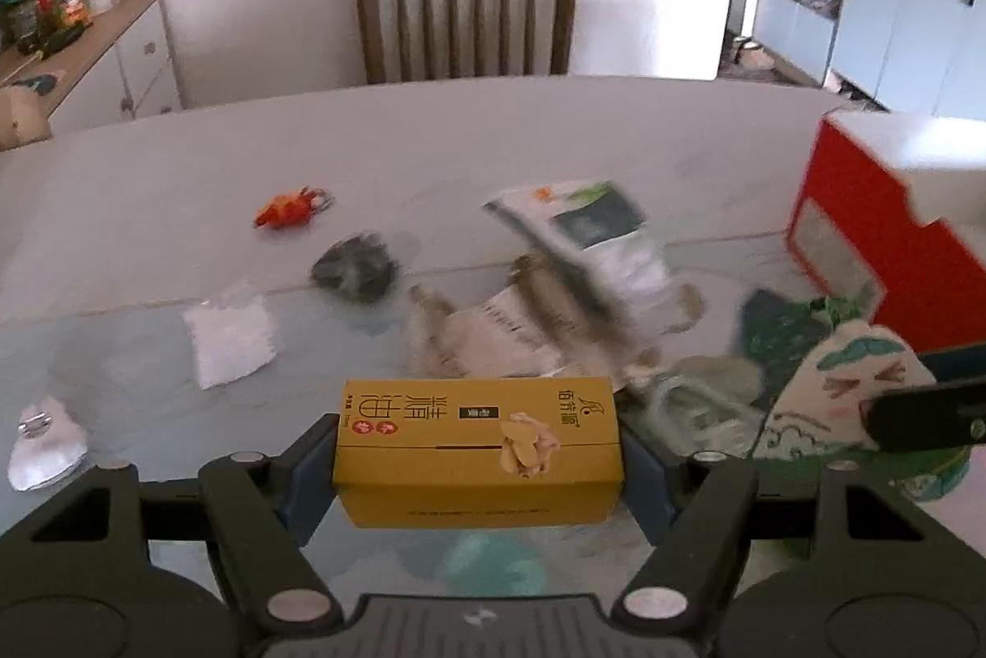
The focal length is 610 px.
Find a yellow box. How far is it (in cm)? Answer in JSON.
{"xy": [479, 454], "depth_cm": 13.6}
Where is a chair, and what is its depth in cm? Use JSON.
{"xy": [468, 13], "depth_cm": 118.1}
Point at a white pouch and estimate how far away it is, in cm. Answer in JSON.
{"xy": [231, 335], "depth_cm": 31.9}
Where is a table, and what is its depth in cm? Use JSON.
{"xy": [161, 202], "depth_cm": 45.2}
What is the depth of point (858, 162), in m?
0.322
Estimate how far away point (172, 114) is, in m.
0.572
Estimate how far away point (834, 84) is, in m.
2.337
